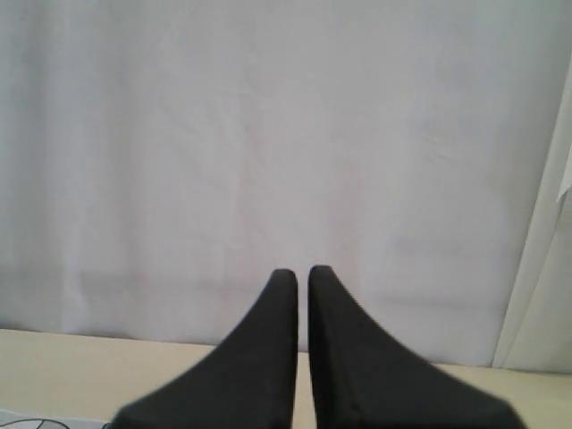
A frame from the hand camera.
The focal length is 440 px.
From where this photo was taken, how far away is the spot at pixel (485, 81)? 65.5cm from the camera.
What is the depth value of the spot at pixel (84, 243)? Its depth is about 73.3cm.
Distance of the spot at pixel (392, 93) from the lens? 66.4cm.
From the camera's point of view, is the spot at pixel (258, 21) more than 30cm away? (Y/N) Y
